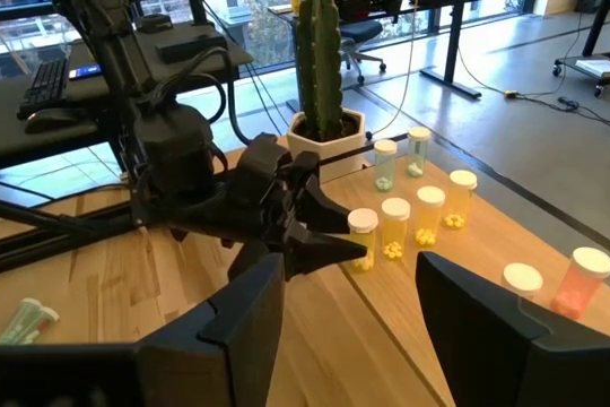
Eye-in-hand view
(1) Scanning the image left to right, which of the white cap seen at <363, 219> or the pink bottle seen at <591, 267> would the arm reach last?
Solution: the pink bottle
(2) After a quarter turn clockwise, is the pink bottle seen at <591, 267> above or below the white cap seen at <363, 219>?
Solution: below
